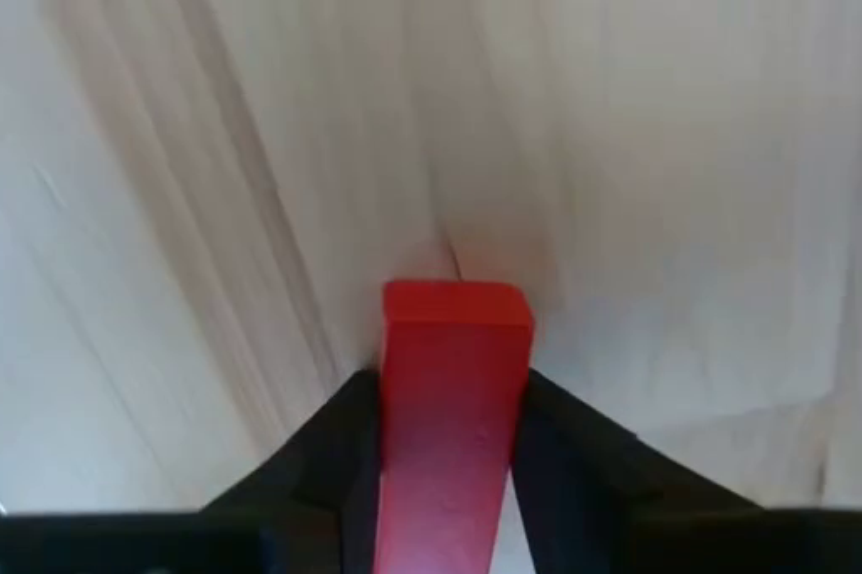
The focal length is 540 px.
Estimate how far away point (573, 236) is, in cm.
9.1
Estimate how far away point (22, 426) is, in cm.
11.3
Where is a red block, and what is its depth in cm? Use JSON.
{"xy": [458, 322], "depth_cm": 7.8}
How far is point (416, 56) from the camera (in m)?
0.079
